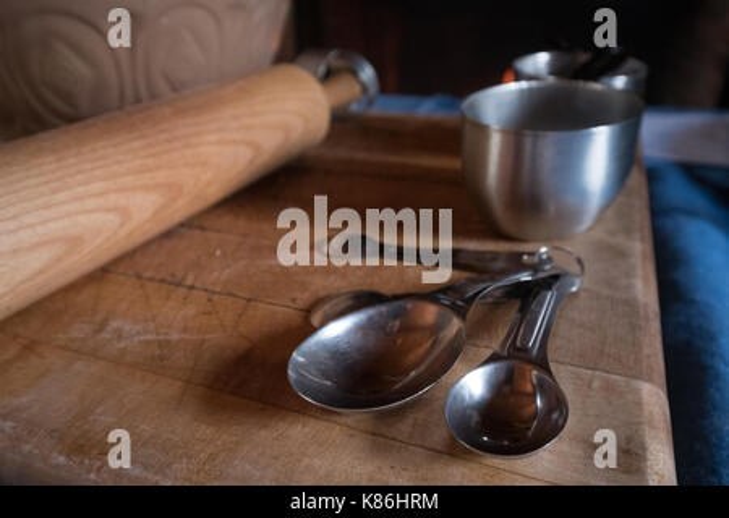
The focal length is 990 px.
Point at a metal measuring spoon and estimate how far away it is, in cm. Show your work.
Location: (386, 348)
Edge pixels: (298, 390), (535, 274)
Apparent span = sqrt((535 - 298)**2 + (390 - 274)**2) = 264 px
Real span ~ 9.0 cm
Depth = focal length * real span / apparent span = 990 * 9.0 / 264 = 33.8 cm
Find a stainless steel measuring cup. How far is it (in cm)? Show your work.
Location: (548, 154)
Edge pixels: (467, 183), (639, 120)
Apparent span = sqrt((639 - 467)**2 + (183 - 120)**2) = 183 px
Real span ~ 7.4 cm
Depth = focal length * real span / apparent span = 990 * 7.4 / 183 = 40.0 cm
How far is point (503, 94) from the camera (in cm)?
44.0
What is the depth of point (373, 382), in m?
0.33
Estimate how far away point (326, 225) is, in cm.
43.5
